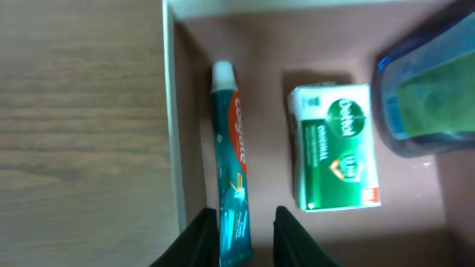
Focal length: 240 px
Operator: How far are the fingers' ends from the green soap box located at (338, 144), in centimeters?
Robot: 9.7 centimetres.
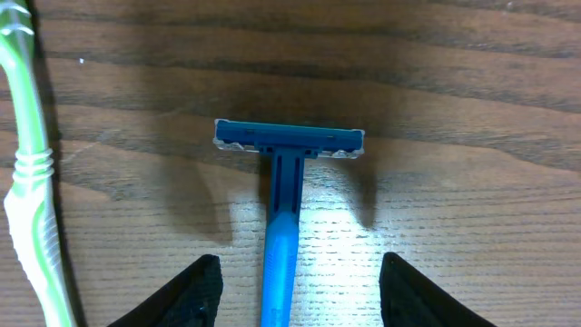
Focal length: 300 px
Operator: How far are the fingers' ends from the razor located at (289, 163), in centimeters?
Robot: 3.6 centimetres.
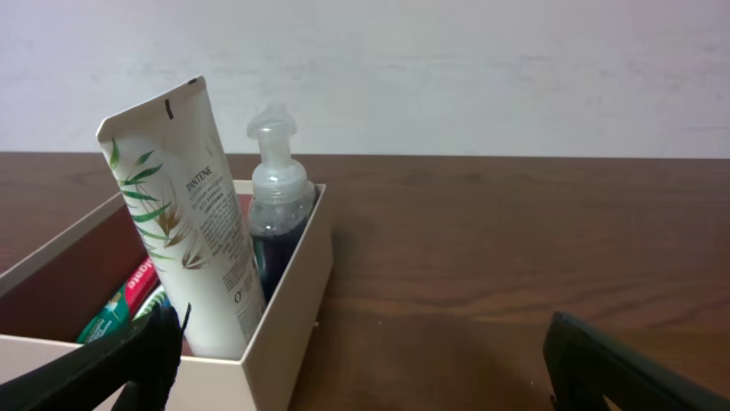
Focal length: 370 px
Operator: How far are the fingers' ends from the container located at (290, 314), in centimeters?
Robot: 16.3 centimetres.
